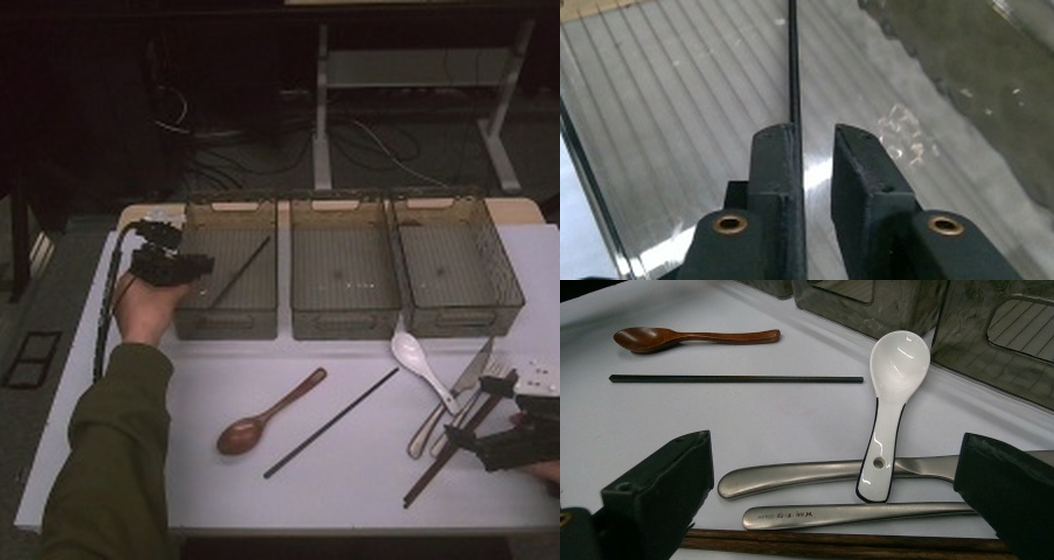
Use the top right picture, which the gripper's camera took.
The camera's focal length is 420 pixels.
Query: I need to know which is nearer the camera, the surface at (661, 203) or the surface at (747, 126).
A: the surface at (661, 203) B: the surface at (747, 126)
Result: A
Query: How far away from the viewer does the chopstick @ (792, 48) sit?
A: 41.9 centimetres B: 22.5 centimetres C: 78.1 centimetres
Result: B
Query: Depth-wise, the surface at (623, 58) or the surface at (1031, 158): which comes first?
A: the surface at (1031, 158) B: the surface at (623, 58)
Result: A
Query: how far away is the surface at (959, 191) from the camera in this shot
A: 11.6 centimetres B: 20.2 centimetres C: 34.9 centimetres D: 60.6 centimetres
Result: B
Query: Give the depth of the surface at (682, 37) relative to the camera.
A: 21.7 centimetres B: 9.9 centimetres
Result: A
